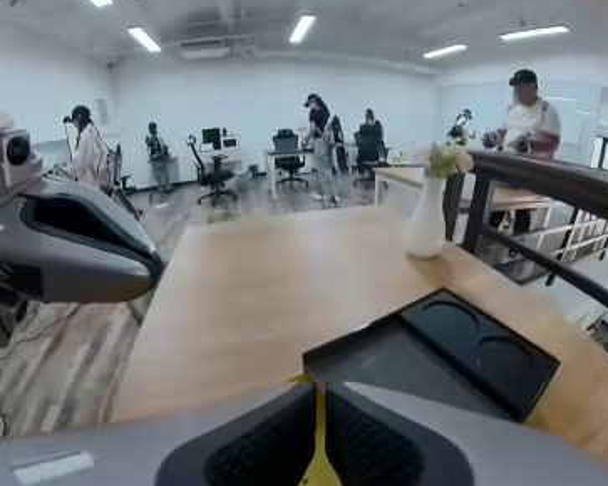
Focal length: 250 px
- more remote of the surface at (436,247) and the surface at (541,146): the surface at (541,146)
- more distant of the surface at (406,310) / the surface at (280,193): the surface at (280,193)
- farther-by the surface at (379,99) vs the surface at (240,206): 1.72 metres
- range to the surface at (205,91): 4.98 metres
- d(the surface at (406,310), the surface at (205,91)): 6.21 metres
